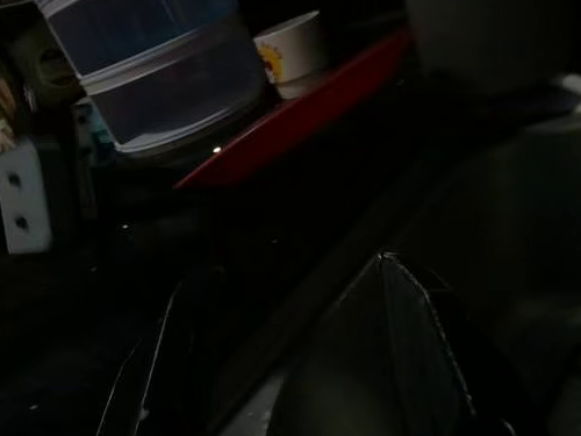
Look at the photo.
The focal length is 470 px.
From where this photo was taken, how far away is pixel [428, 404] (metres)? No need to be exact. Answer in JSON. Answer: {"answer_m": 0.08}
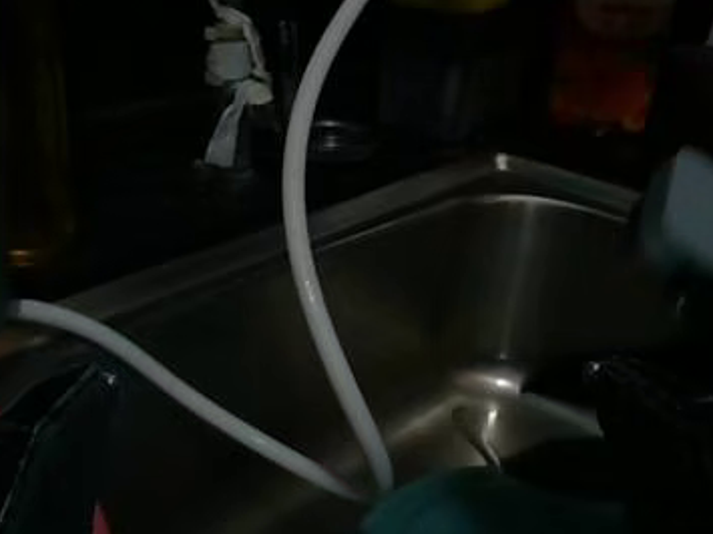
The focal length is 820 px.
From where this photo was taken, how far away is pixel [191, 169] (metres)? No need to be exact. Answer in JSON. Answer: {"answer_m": 0.54}
